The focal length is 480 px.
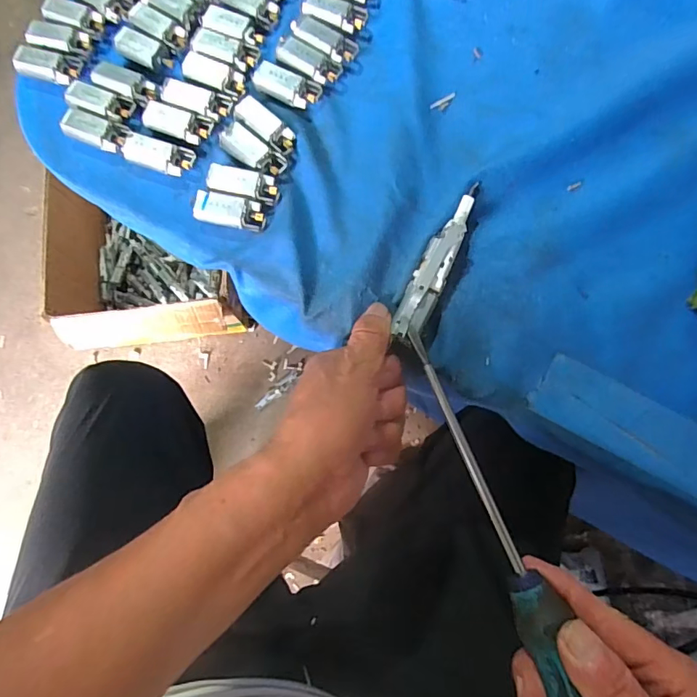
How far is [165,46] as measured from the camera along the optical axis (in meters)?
0.34

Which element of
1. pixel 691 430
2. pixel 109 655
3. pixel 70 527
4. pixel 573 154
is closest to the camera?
pixel 109 655

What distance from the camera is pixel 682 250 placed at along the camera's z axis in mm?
314

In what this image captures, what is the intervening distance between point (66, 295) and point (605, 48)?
0.86 metres

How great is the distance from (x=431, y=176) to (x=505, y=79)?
3.79 inches

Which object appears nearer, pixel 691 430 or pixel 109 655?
pixel 109 655

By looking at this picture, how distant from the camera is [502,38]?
35.4cm

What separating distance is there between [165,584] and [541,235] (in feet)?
0.96

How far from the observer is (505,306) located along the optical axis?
308 mm

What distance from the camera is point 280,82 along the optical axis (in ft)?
1.09

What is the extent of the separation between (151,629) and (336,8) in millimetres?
395

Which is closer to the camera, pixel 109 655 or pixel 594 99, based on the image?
pixel 109 655

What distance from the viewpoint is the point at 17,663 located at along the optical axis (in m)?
0.20

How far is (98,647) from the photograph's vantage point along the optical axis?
0.20m

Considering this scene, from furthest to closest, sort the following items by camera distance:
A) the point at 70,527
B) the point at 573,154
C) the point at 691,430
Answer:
the point at 70,527
the point at 573,154
the point at 691,430

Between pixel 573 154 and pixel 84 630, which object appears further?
pixel 573 154

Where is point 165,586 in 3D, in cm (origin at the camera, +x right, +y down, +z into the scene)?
(-8.1, 10.5, 21.4)

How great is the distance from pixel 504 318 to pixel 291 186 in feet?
0.55

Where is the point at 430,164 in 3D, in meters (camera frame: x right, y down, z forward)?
(0.056, -0.126, 0.329)

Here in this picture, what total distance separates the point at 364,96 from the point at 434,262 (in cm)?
14.0

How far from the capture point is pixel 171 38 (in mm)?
345

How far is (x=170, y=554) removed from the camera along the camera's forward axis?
0.715ft

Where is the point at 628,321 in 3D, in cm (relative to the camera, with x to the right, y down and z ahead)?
(17.6, -1.7, 30.4)
